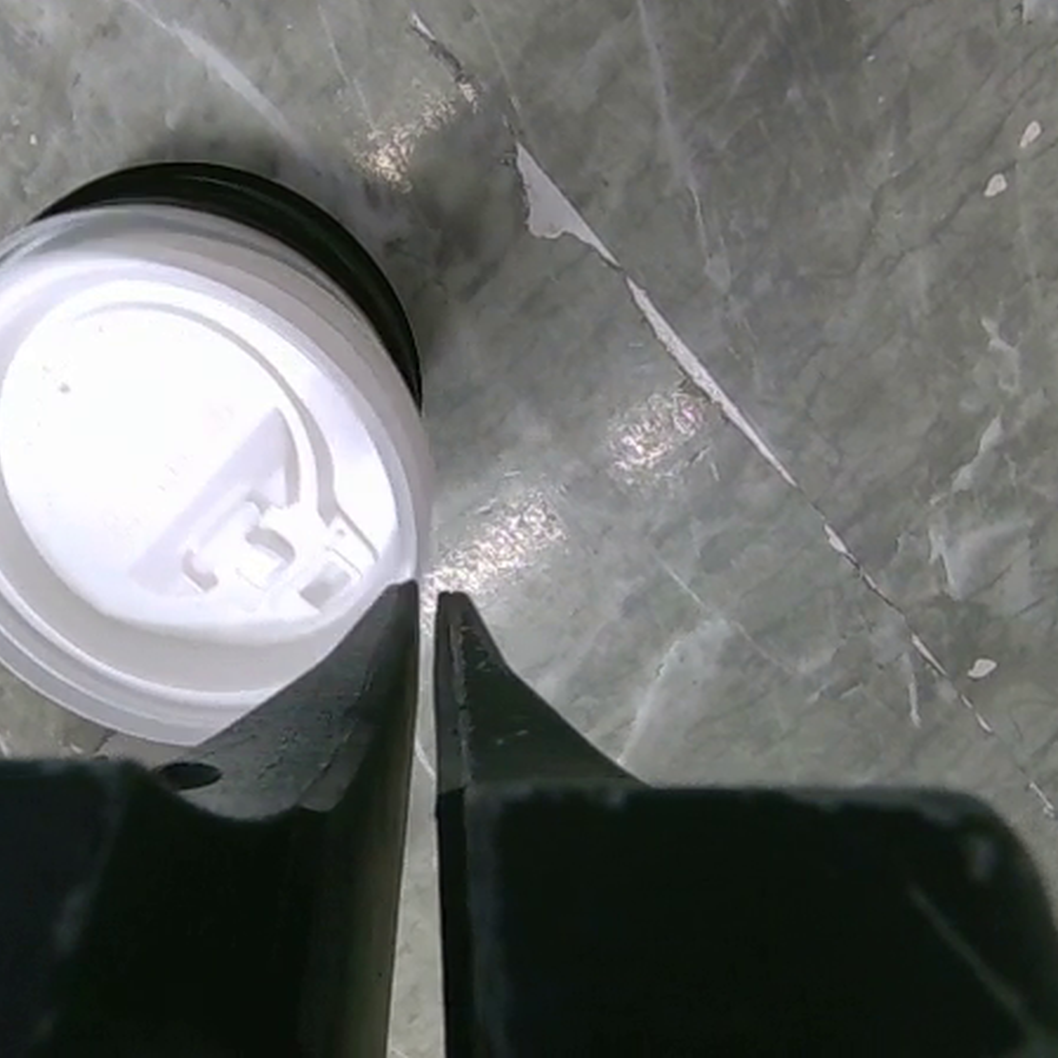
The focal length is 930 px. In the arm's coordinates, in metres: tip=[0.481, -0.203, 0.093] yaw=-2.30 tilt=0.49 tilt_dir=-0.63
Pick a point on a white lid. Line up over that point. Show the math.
White lid: pixel (166, 470)
Spot straight below the gripper: (460, 449)
Offset right in the picture ≈ -0.049 m
Offset up in the picture ≈ 0.015 m, ignoring height (the point only appears below the landing spot because of the viewpoint)
Picture right, in the arm's axes = (cos(yaw), sin(yaw)) = (cos(-2.30), sin(-2.30)) = (-0.666, -0.746)
Picture up, in the arm's axes = (-sin(yaw), cos(yaw)) = (0.746, -0.666)
Move = offset right × picture right + offset up × picture up = -0.049 × (-0.666, -0.746) + 0.015 × (0.746, -0.666) = (0.044, 0.027) m
New position = tip + move = (0.481, -0.203) + (0.044, 0.027) = (0.525, -0.176) m
Distance to move = √(0.044² + 0.027²) = 0.052 m
Lined up before the move (within 0.02 m)? 0.052 ≥ 0.02, so no
